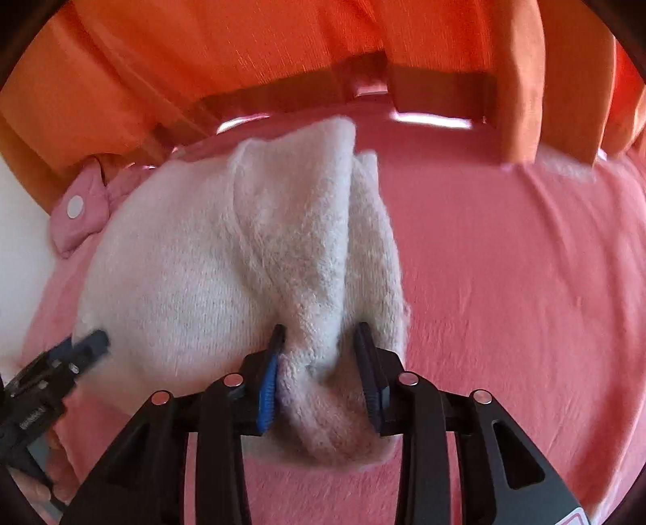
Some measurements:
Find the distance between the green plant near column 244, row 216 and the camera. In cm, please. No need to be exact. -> I can't tell, because I don't see any green plant.
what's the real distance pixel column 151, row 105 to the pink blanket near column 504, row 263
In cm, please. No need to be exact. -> 46 cm
